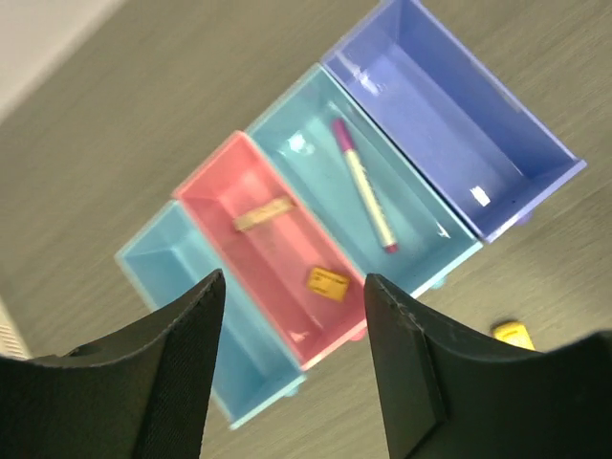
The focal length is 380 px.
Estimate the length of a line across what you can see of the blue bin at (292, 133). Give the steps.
True size ≈ 16.7 cm
Edge pixels: (280, 99), (440, 279)
Size in the image = √((440 - 280)² + (279 - 99)²) = 241 px
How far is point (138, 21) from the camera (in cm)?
37.3
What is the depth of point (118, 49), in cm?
37.9
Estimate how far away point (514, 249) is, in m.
0.299
